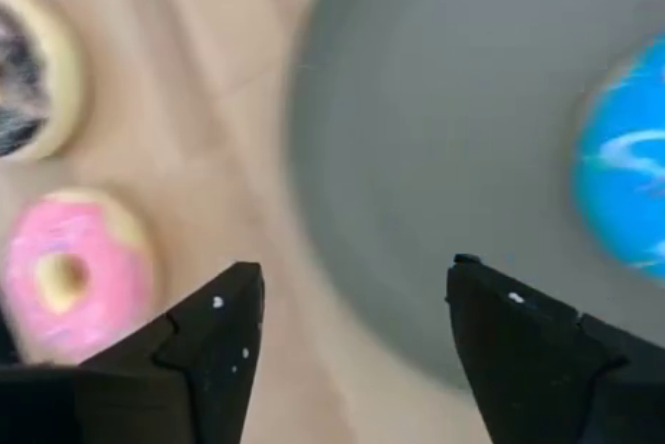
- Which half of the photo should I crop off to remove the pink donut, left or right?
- left
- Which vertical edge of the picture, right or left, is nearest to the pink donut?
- left
